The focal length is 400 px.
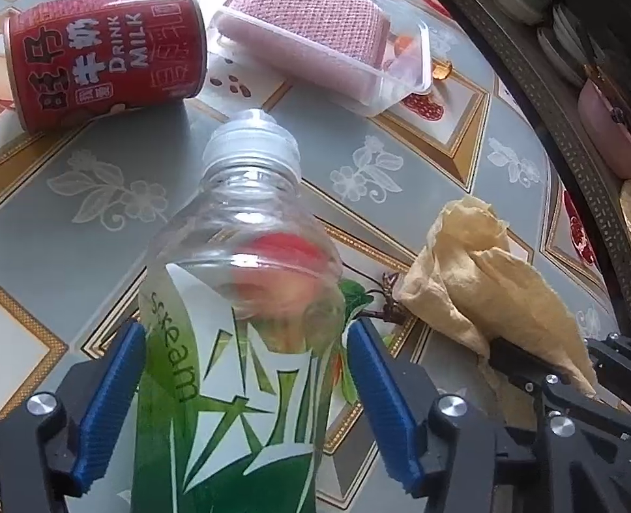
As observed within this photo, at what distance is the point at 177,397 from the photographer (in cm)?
9.8

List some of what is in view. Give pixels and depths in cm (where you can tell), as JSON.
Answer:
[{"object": "green-labelled bottle", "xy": [242, 378], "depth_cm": 9.9}, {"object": "red can", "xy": [105, 58], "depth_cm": 13.7}, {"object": "clear plastic tray", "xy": [326, 52]}]

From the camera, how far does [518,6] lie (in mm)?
748

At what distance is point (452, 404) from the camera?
0.08m

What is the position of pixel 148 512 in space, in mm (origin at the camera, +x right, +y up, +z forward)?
(-43, -74, 89)

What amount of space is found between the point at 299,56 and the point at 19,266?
183mm

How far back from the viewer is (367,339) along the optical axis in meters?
0.11

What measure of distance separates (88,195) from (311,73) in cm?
14.5

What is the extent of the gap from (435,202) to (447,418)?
0.613 ft

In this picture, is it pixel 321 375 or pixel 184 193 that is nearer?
pixel 321 375

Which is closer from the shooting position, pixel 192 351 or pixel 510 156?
pixel 192 351

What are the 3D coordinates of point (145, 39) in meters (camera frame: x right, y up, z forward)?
(-0.070, 0.094, 0.143)

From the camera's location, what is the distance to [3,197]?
0.14 metres

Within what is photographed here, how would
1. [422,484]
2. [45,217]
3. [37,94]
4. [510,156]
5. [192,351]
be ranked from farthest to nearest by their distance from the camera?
[510,156] → [45,217] → [37,94] → [192,351] → [422,484]

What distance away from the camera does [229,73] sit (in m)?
0.23

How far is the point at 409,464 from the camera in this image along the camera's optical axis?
7.4 cm

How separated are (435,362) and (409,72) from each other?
0.592 feet

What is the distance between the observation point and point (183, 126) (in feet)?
0.65
